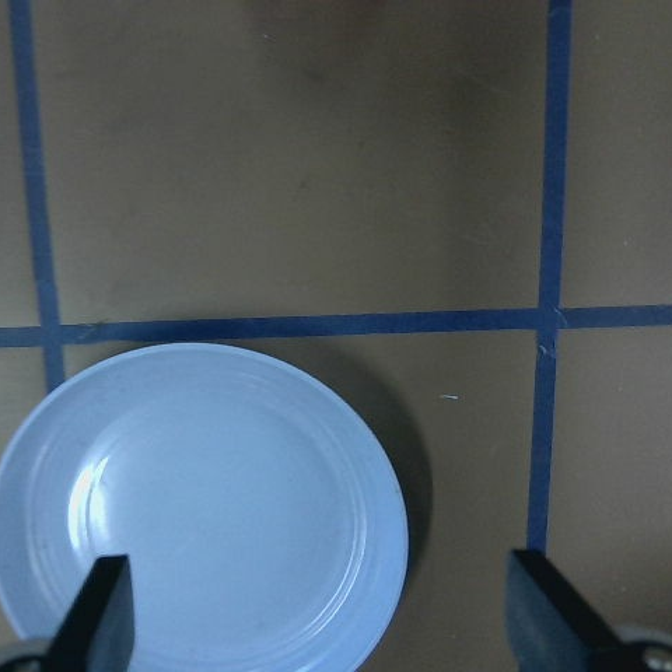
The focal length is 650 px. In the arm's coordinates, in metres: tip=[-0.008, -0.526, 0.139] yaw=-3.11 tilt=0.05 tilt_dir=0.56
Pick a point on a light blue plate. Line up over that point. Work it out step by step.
Light blue plate: pixel (200, 461)
Going straight down, the gripper lands at: (305, 416)
Gap right in the image: about -0.052 m
Gap up in the image: about -0.024 m
Image right, in the arm's axes = (cos(yaw), sin(yaw)) = (cos(-3.11), sin(-3.11)) = (-1.000, -0.032)
Image up, in the arm's axes = (-sin(yaw), cos(yaw)) = (0.032, -1.000)
Move = gap right * image right + gap up * image up = -0.052 * (-1.000, -0.032) + (-0.024) * (0.032, -1.000) = (0.051, 0.026) m
Goal = tip + move = (-0.008, -0.526) + (0.051, 0.026) = (0.043, -0.500) m
Distance to move = sqrt(0.051^2 + 0.026^2) = 0.057 m
Lined up before the move (within 0.02 m)? 0.057 >= 0.02, so no
